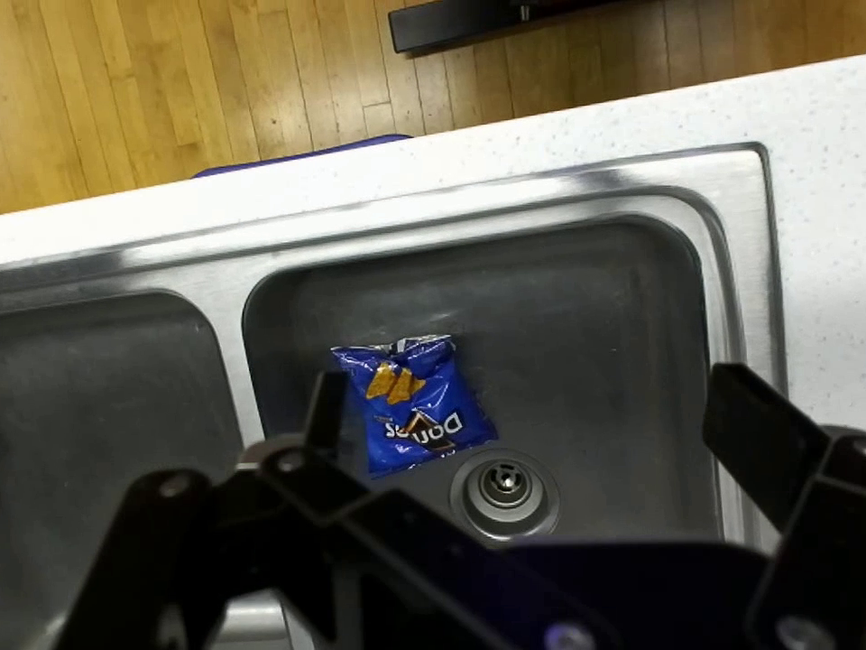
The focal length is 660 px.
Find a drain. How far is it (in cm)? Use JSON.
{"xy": [505, 497], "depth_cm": 70.5}
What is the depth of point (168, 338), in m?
0.69
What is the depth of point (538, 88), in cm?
125.7
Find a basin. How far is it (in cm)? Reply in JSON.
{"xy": [36, 377], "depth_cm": 72.6}
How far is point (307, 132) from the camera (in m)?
1.35
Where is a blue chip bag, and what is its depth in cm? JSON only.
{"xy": [425, 421], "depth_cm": 61.9}
